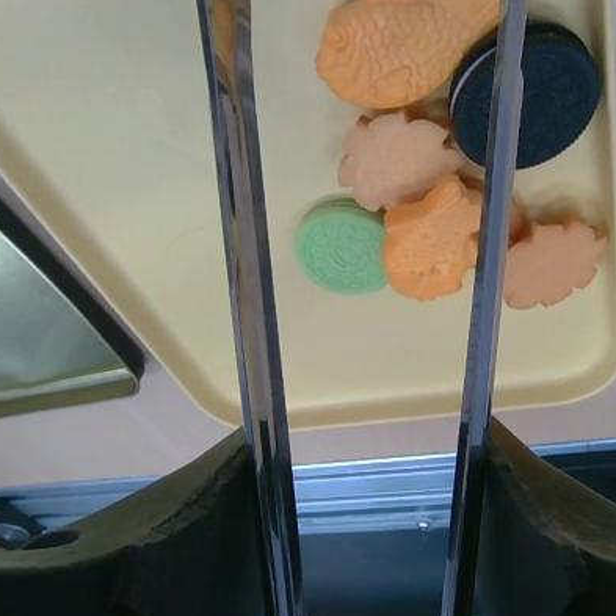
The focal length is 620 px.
gripper close to the green cookie at column 344, row 246: should it move right or left to back off?

right

The green cookie at column 344, row 246 stays where it is. Does the fish-shaped orange cookie at column 408, row 33 need to move up or down in the image to get there?

down

which way does the green cookie at column 344, row 246 need to move to get to the black cookie at column 550, row 94? left or right?

right

Seen from the wrist camera, is moving the black cookie at column 550, row 94 toward the fish-shaped orange cookie at column 408, row 33 a move to the right or to the left?

left

